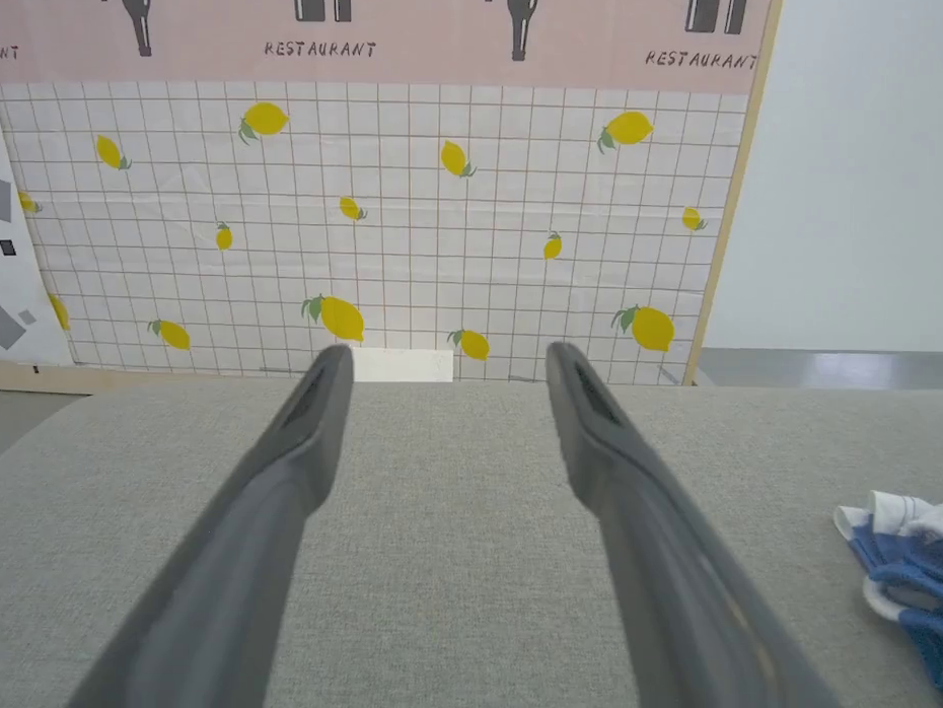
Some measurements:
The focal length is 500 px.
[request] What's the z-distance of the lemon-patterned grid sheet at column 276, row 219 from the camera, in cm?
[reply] 86.2cm
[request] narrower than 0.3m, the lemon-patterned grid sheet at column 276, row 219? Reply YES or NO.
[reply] NO
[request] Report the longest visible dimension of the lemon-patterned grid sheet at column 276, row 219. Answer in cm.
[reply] 122.3cm
